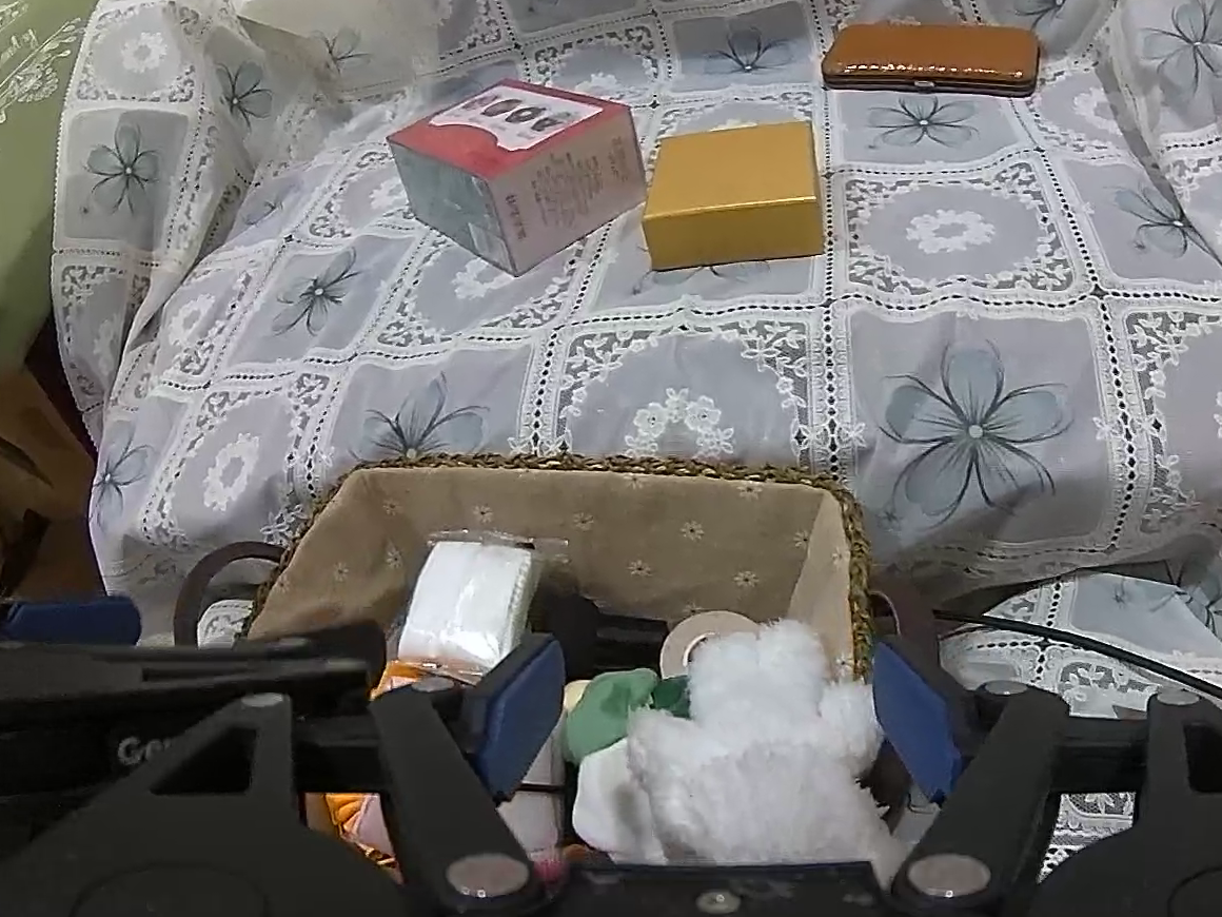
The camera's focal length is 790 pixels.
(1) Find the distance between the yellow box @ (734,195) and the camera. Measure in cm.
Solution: I'd say 36.7 centimetres.
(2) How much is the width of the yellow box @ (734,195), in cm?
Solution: Somewhere near 8.5 centimetres.
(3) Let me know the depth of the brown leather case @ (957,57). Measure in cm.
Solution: Somewhere near 48.1 centimetres.
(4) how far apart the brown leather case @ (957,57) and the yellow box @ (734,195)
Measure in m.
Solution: Around 0.245 metres.
